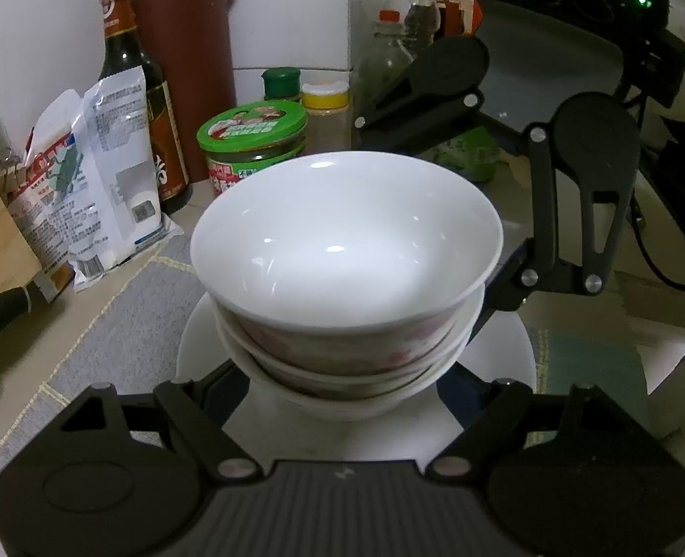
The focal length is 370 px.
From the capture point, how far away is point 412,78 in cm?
17.2

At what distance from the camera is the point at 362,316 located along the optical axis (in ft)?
0.480

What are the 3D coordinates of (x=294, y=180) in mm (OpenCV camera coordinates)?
(-21, -44, 157)

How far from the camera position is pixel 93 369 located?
0.202 m

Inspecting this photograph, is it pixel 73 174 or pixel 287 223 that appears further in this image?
pixel 73 174

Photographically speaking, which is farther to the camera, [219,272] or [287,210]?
[287,210]

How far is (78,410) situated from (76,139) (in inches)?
9.39

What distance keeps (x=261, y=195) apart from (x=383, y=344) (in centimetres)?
9.2

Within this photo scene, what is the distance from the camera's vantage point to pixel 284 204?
6.17 inches

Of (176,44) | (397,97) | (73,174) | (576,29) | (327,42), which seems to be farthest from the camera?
(327,42)

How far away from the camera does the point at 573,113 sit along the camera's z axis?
4.84 inches

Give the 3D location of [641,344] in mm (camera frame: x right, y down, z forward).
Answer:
(230, 52, 208)

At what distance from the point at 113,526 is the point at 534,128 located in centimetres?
18.5

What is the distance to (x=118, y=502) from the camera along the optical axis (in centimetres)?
4.5

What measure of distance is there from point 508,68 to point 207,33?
30.3 centimetres

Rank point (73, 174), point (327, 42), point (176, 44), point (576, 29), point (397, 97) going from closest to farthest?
point (576, 29) → point (397, 97) → point (73, 174) → point (176, 44) → point (327, 42)

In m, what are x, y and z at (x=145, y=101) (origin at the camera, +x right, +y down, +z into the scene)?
(-0.161, -0.144, 0.241)

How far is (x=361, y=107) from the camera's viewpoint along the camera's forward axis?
0.344 m

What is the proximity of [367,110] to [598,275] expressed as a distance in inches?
5.80

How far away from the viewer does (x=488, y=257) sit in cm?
11.0

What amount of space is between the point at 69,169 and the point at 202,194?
15.5cm

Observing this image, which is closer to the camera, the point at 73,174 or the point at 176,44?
the point at 73,174

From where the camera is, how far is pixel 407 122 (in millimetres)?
180
